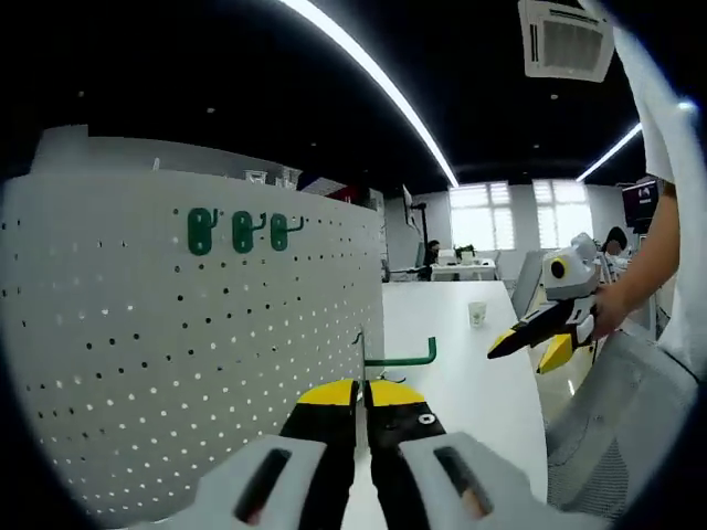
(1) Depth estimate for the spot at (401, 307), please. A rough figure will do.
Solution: Its depth is about 1.16 meters.
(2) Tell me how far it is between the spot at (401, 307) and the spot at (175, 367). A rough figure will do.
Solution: My estimate is 1.09 meters.
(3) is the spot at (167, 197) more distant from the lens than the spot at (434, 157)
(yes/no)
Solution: no
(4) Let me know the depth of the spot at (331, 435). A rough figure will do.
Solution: The spot at (331, 435) sits about 0.06 meters away.
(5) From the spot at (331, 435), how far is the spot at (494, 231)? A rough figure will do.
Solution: Roughly 6.04 meters in a straight line.
